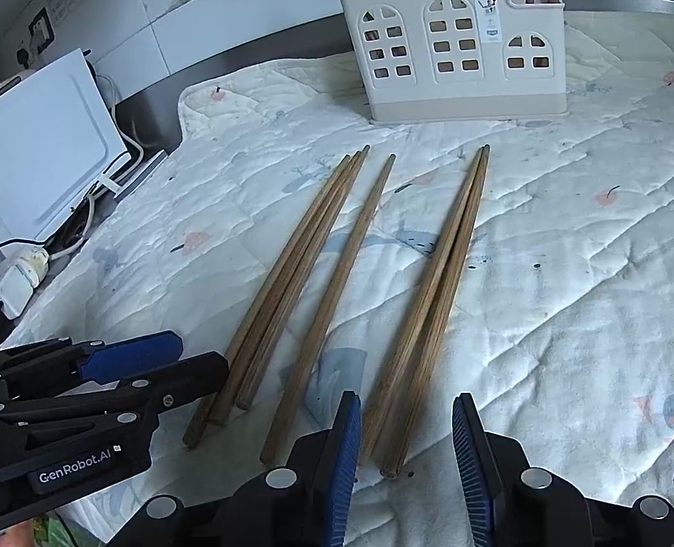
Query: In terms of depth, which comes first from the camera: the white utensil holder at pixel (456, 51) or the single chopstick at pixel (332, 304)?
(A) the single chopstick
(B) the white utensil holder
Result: (A) the single chopstick
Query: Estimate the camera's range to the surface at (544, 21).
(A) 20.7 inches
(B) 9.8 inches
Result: (B) 9.8 inches
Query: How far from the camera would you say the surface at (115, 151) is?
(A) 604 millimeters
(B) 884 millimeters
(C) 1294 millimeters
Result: (A) 604 millimeters
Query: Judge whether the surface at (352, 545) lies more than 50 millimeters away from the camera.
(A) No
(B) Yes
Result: (B) Yes
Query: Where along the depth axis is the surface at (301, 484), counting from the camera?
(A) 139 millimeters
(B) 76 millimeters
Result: (B) 76 millimeters
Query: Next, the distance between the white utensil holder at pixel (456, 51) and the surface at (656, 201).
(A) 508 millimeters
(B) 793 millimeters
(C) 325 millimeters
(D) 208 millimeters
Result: (D) 208 millimeters
